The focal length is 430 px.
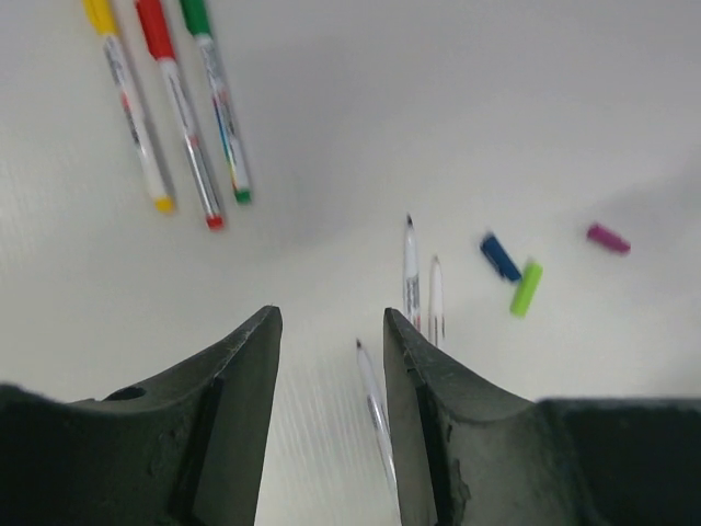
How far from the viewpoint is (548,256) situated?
1.124 feet

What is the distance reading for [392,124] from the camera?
299 mm

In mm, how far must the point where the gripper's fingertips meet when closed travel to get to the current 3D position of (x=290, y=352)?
136

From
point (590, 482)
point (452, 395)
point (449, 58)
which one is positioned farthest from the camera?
point (449, 58)

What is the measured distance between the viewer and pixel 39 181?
0.231m

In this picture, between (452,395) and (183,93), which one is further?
(183,93)

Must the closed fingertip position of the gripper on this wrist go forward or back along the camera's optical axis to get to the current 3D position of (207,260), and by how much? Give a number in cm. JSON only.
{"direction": "forward", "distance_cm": 11.0}

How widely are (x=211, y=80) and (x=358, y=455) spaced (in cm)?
25.7

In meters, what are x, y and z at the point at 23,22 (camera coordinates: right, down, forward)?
(-0.175, -0.131, 0.229)

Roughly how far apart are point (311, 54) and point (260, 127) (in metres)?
0.062

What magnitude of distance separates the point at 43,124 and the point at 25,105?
1.2 centimetres

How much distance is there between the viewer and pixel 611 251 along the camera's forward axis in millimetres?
364

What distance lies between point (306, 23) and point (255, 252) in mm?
154

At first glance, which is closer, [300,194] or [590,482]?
[590,482]

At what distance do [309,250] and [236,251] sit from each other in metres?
0.046

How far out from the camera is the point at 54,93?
0.233 metres

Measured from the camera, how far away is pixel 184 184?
0.254 metres

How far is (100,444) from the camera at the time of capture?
0.148 feet

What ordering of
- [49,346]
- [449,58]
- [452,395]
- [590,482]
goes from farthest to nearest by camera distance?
[449,58]
[49,346]
[452,395]
[590,482]

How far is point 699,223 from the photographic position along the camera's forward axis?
15.80 inches

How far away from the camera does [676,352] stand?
0.391 meters

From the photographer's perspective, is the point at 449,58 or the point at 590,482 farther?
the point at 449,58

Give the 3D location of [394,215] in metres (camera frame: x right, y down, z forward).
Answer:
(0.032, -0.035, 0.299)

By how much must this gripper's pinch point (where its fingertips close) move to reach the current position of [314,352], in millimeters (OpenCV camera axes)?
(-24, 37, 131)

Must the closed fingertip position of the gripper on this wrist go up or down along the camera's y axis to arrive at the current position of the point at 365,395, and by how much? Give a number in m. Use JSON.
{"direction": "down", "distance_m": 0.069}

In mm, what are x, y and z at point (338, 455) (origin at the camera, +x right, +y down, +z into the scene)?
(-7, 126, 285)

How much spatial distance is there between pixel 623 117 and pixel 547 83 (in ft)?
0.283
